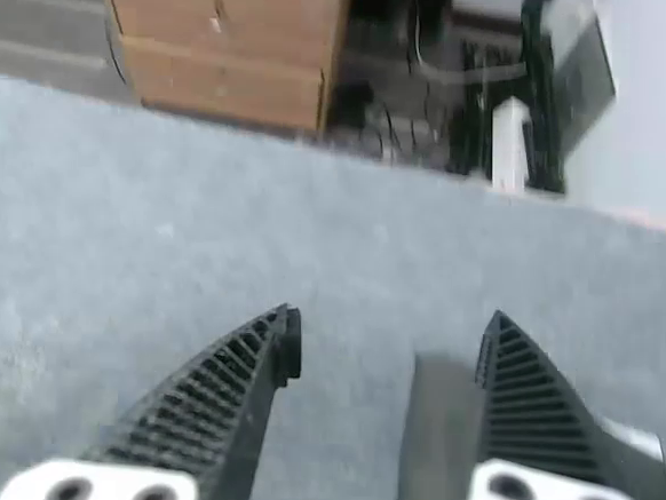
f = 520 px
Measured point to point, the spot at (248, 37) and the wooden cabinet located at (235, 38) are 3 cm apart.
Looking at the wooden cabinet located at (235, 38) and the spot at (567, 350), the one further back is the wooden cabinet located at (235, 38).
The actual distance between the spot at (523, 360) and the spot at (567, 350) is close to 32 cm.
